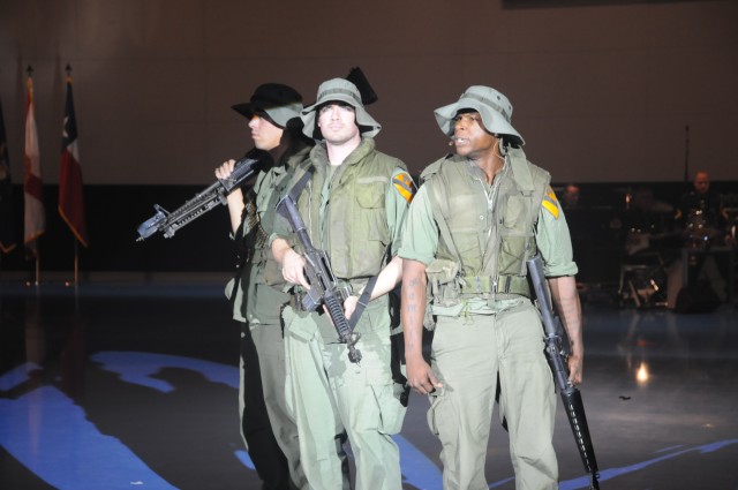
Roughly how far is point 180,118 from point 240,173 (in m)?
12.4

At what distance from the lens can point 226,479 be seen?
5.45 metres

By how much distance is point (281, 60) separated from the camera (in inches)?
665

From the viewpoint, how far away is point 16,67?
1719 centimetres

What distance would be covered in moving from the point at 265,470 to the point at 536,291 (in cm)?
158

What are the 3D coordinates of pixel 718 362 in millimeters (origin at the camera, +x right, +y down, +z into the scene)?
(2615, 879, 8844)

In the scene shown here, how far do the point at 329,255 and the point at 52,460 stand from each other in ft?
7.52

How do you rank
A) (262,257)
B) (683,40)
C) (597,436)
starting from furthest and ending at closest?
(683,40), (597,436), (262,257)

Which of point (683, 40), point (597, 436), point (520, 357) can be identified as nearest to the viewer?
point (520, 357)

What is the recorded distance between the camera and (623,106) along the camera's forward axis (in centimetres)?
1636

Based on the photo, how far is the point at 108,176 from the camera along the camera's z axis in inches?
673

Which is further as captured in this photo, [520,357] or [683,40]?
[683,40]

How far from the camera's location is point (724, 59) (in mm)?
16156

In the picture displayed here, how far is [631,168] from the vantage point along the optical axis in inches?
646

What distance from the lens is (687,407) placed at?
23.2 ft

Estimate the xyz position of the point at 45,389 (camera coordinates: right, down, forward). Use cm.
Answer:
(-215, 96, 786)

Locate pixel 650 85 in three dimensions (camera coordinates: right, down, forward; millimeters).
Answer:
(3875, -2187, 16266)

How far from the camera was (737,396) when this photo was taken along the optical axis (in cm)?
748

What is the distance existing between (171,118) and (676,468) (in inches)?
497

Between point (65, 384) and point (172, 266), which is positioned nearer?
point (65, 384)

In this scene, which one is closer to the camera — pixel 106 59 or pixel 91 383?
pixel 91 383

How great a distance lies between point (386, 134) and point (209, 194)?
39.6 ft

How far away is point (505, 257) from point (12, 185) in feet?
45.0
